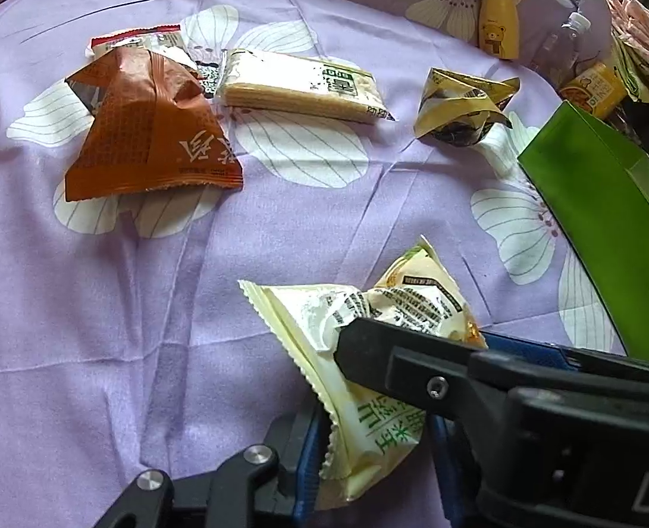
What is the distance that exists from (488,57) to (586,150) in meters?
0.312

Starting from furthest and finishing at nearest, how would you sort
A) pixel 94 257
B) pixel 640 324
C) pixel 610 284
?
pixel 610 284 > pixel 640 324 > pixel 94 257

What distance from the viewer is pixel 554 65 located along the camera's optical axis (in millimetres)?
492

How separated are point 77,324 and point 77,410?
3.1 cm

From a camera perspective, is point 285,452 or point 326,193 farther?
point 326,193

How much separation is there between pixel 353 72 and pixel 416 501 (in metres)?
0.256

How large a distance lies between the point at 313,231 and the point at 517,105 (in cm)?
33.8

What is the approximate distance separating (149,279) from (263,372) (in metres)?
0.056

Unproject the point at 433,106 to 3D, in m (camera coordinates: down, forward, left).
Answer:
(-0.113, 0.233, -0.073)

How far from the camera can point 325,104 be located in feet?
0.688

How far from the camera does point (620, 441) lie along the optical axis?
3.1 cm

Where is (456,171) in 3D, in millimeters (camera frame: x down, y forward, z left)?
(-64, 230, -87)

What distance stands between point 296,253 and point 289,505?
10.7cm

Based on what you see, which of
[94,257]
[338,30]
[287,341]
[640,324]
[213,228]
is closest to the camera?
[287,341]

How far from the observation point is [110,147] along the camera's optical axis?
0.116 meters

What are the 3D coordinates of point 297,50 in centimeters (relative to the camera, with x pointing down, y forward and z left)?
(-17.7, 26.7, 2.9)

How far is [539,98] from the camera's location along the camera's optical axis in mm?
420

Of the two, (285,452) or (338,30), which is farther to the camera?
(338,30)

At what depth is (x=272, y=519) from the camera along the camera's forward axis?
2.43 inches

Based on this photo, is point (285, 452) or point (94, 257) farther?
point (94, 257)

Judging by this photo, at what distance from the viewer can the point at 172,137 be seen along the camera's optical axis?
5.30 inches

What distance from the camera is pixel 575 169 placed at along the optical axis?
8.73 inches

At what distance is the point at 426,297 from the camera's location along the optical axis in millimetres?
117
